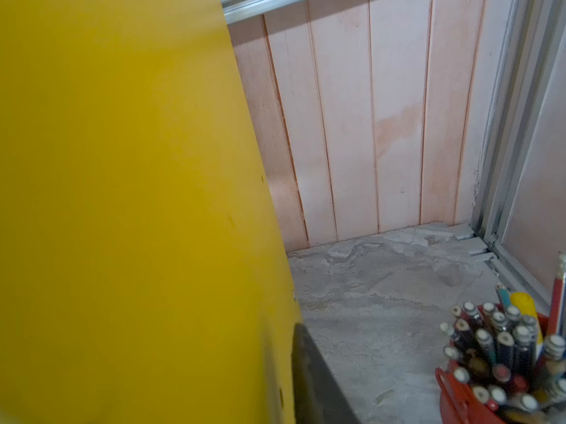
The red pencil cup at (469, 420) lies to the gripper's right.
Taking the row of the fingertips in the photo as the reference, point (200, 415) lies below it.
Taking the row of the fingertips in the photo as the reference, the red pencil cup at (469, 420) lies below it.
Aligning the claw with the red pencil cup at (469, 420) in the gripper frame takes 0.168 metres right and 0.169 metres down.
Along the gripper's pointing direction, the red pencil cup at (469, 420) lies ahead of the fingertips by 0.060 metres.
